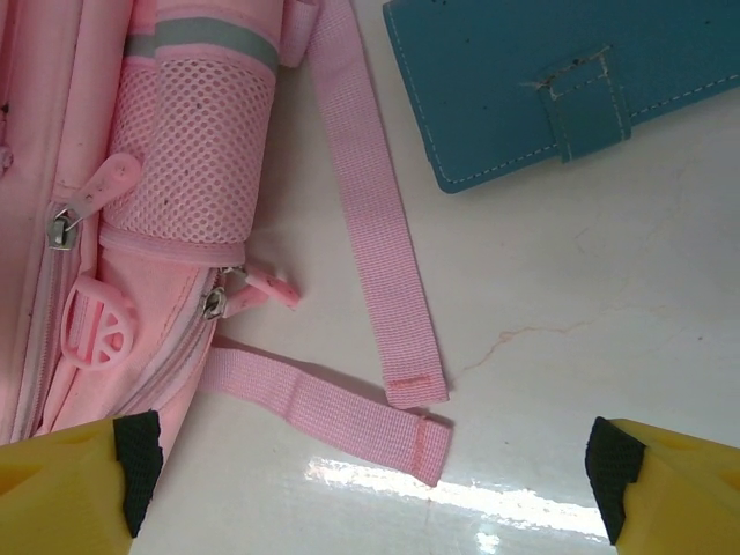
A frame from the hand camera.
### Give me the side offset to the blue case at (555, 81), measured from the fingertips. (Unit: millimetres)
Approximately 59 mm right.

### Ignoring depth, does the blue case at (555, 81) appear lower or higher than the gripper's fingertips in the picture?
The blue case at (555, 81) is higher in the picture.

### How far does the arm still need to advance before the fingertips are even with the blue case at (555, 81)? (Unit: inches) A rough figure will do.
It's 4 in.

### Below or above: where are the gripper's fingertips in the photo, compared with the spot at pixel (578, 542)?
The gripper's fingertips appear above the spot at pixel (578, 542) in the photo.

